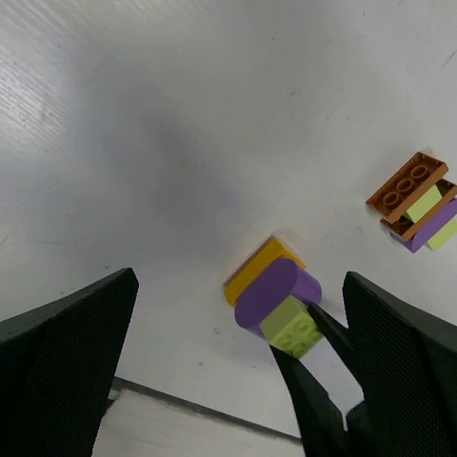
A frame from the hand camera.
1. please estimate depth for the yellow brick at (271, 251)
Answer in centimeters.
30.1 cm
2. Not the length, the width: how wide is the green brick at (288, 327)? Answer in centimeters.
3.9 cm
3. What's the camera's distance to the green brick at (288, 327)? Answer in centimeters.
25.4 cm
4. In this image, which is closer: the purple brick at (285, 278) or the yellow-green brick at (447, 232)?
the purple brick
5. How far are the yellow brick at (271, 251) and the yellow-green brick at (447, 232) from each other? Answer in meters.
0.167 m
